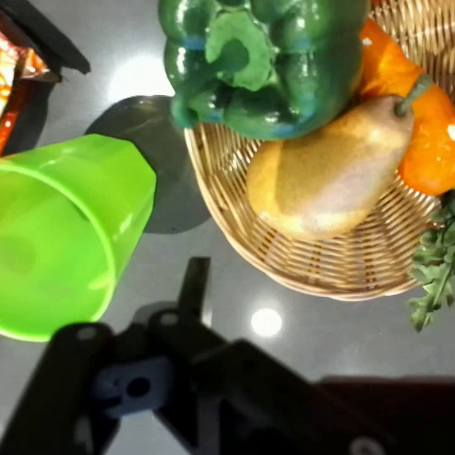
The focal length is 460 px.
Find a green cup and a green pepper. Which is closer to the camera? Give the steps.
Green cup: at (34, 218), depth: about 27.5 cm
Green pepper: at (261, 54), depth: about 16.9 cm
Compare the depths: 16.9 < 27.5
Closer to the camera: green pepper
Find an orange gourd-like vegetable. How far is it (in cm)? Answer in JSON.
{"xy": [438, 166], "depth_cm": 22.9}
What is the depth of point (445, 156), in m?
0.226
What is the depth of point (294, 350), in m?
0.353
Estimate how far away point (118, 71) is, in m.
0.278
